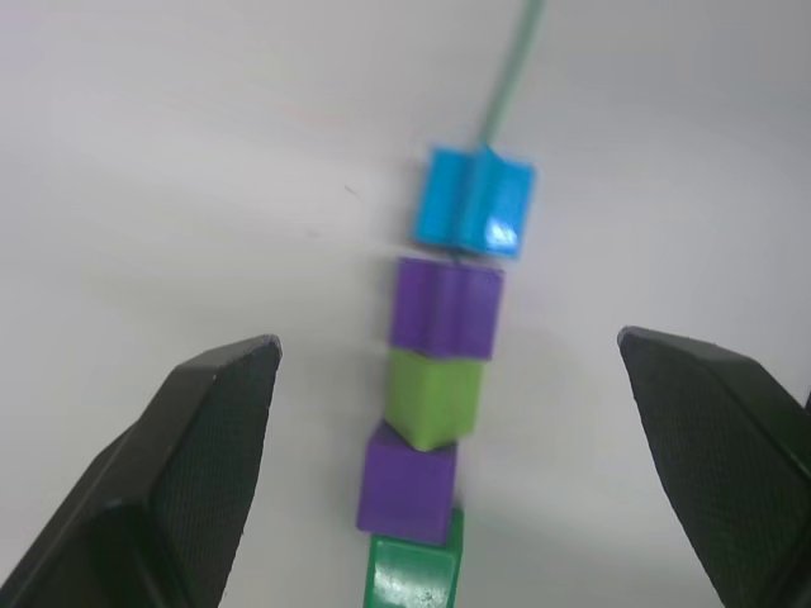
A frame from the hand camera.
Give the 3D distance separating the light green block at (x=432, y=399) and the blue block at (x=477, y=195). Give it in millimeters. 64
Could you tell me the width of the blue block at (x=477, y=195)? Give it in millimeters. 32
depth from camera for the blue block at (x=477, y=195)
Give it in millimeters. 152
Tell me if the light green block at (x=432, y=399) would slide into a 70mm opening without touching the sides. Yes
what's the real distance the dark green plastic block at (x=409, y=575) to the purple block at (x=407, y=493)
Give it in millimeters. 27
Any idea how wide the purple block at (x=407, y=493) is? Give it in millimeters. 29
